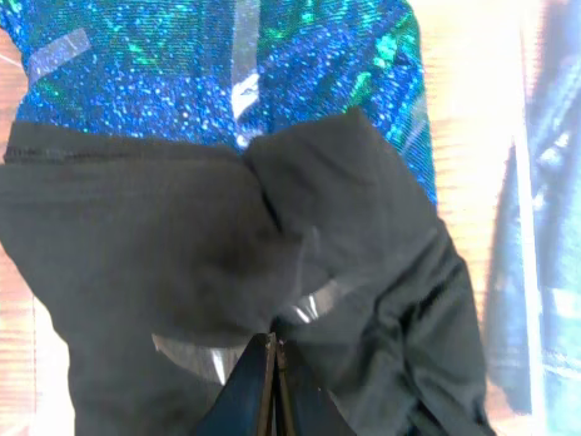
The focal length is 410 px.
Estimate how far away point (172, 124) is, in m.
0.19
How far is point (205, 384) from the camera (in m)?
0.19
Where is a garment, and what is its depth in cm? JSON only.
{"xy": [172, 237], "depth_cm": 18.7}
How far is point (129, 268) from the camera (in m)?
0.19
